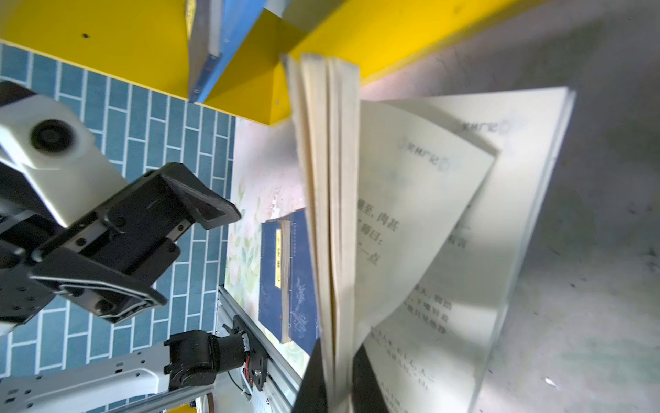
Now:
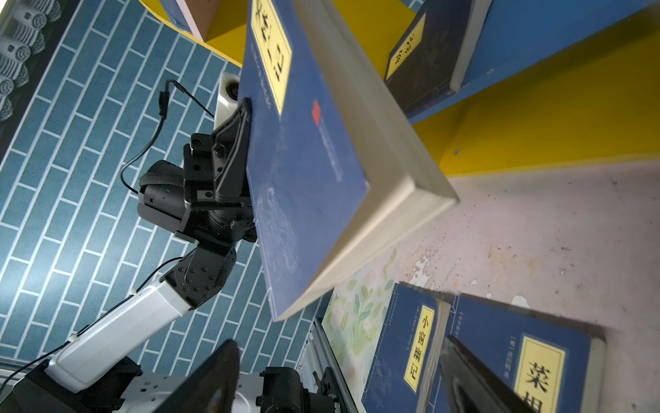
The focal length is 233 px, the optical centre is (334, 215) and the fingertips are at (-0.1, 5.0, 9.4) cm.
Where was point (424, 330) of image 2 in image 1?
[279, 246]
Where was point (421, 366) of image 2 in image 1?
[281, 270]
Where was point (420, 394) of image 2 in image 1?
[283, 288]
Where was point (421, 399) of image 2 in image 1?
[284, 291]
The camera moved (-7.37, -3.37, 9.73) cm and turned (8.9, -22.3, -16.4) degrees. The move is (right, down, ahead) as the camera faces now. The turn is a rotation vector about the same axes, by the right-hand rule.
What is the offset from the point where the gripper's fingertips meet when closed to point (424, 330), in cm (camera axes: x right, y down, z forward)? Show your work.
Match in image 1: (279, 246)
Lens distortion: small
Without the rotation = (279, 246) rotated by (-8.9, 22.3, 16.4) degrees = (358, 279)
Parallax in x = 358 - 424 = -66 px
Pixels from centre = 358 - 334 = 24 px
Depth = (focal length * move right - pixels from centre * move ahead) / parallax = (233 * (-7.37) - 24 * 9.73) / (-66) = (-1717.21 - 233.52) / (-66) = -1950.73 / (-66) = 29.6 cm
Right of the camera ~ 11.3 cm
Down from the camera ~ 13.6 cm
Offset = (right, down, depth) - fingertips = (11.3, 13.6, 29.6) - (-0.1, 5.0, 9.4) = (11.4, 8.6, 20.2) cm
Would the fingertips close on that exact spot? no
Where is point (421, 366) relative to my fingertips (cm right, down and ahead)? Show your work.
Match in image 1: (281, 270)
Lens distortion: small
Without the rotation = (281, 270) rotated by (-8.9, 22.3, 16.4) degrees = (352, 303)
Parallax in x = 352 - 421 = -69 px
Pixels from centre = 352 - 334 = 18 px
Depth = (focal length * move right - pixels from centre * move ahead) / parallax = (233 * (-7.37) - 18 * 9.73) / (-69) = (-1717.21 - 175.14) / (-69) = -1892.35 / (-69) = 27.4 cm
Right of the camera ~ 10.3 cm
Down from the camera ~ 16.6 cm
Offset = (right, down, depth) - fingertips = (10.3, 16.6, 27.4) - (-0.1, 5.0, 9.4) = (10.4, 11.6, 18.0) cm
Would the fingertips close on that exact spot? no
